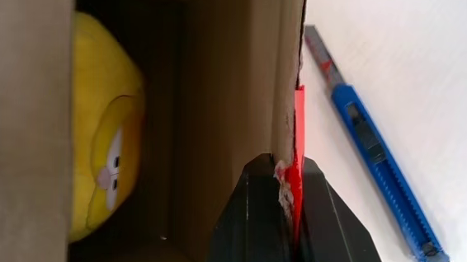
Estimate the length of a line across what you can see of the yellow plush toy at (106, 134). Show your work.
Actual size: about 6.3 cm
Endpoints: (105, 220), (109, 33)
Size in pixels = sqrt((109 - 105)^2 + (220 - 33)^2) = 187 px
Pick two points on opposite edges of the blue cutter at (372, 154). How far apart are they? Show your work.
Actual size: about 1.5 cm
Endpoints: (363, 160), (387, 147)
Size in pixels = sqrt((387 - 363)^2 + (160 - 147)^2) = 27 px
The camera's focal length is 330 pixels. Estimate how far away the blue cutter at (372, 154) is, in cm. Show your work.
Distance from the camera = focal length * actual size / size in pixels = 330 * 1.5 / 27 = 18.3 cm
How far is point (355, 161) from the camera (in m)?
0.20
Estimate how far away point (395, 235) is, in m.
0.19
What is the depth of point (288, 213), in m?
0.07
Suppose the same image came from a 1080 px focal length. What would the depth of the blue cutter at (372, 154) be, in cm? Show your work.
Distance from the camera = focal length * actual size / size in pixels = 1080 * 1.5 / 27 = 60.0 cm
